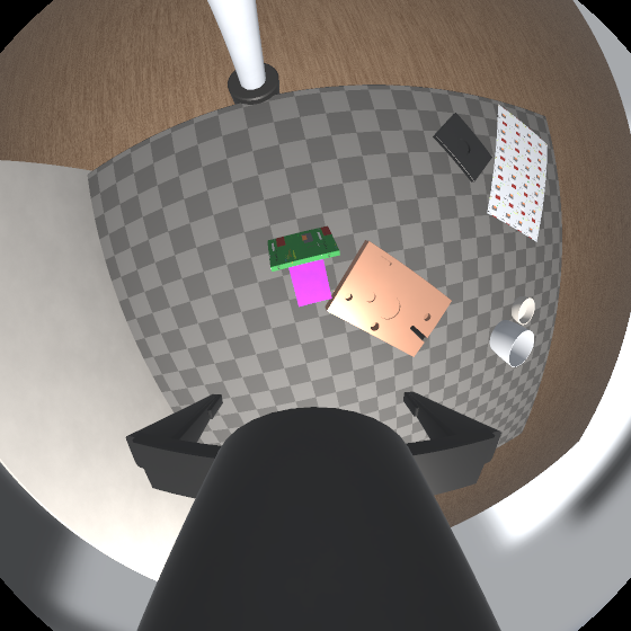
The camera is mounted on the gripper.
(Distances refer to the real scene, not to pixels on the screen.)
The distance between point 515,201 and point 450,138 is 9.1 inches.
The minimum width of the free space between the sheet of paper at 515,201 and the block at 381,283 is 8.4 inches.
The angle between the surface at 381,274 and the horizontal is 0 degrees.
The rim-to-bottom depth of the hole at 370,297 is 0.2 inches.
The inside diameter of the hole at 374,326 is 0.7 inches.
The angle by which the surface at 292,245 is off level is 59 degrees.
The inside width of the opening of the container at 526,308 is 2.7 inches.
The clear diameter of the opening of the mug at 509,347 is 3.8 inches.
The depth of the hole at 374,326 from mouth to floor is 0.8 inches.
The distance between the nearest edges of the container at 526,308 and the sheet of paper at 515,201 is 5.9 inches.
